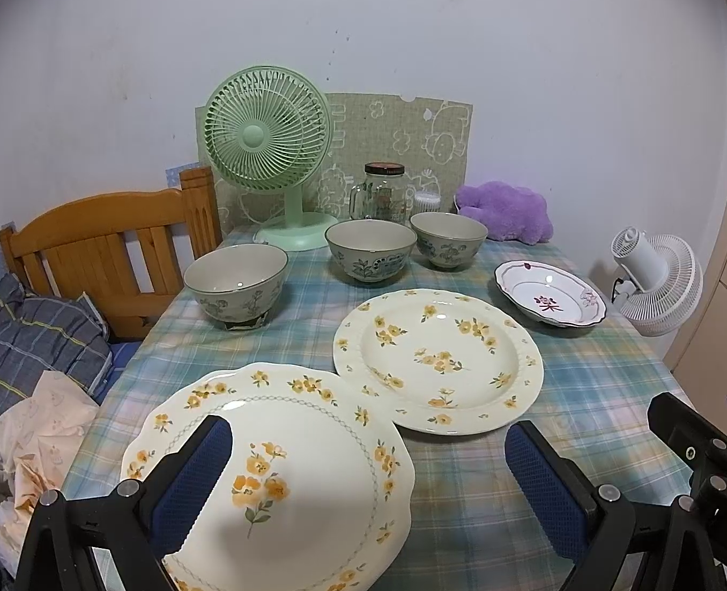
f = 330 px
(1) distance camera the scalloped plate at <279, 491>
Measure in centimetres. No need to be exact. Number only.
Solution: 20
(2) Quick one: depth of the surface at <378, 470>? Measure in centimetres. No need to be exact. Number only.
Solution: 20
(3) From where the camera sits, does the surface at <398, 298> lie nearer than the surface at <221, 79>?
Solution: Yep.
